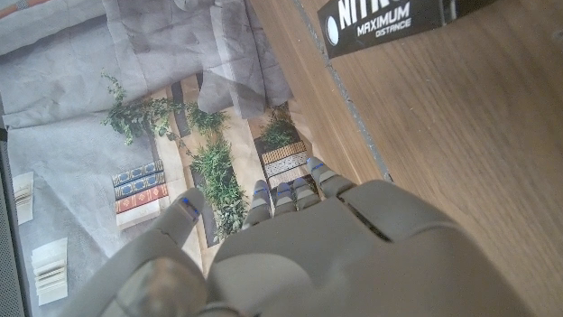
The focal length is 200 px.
Prompt: In this picture, how far from the camera is the surface at (364, 69) in inches? No need to be exact.
Response: Approx. 9 inches

Prompt: Tell me the distance from the camera to the surface at (94, 127). (in inches) No need to be exact.
Response: Approx. 22 inches

Prompt: How far away does the surface at (64, 295) sit from the point where this was shot in inches? No need to be exact.
Response: Approx. 18 inches

Prompt: the surface at (135, 187) vs the surface at (432, 46), which is further away
Response: The surface at (135, 187)

Prompt: In three-dimensional space, how far apart are the surface at (364, 69) and the surface at (135, 187) in inches? No need to be exact.
Response: Approx. 23 inches

Prompt: how far away is the surface at (466, 228) from the camera in this shot
(in inches) No need to be exact.
Response: Approx. 7 inches

Prompt: what depth is the surface at (66, 64) at
(in inches) No need to be exact.
Response: Approx. 24 inches

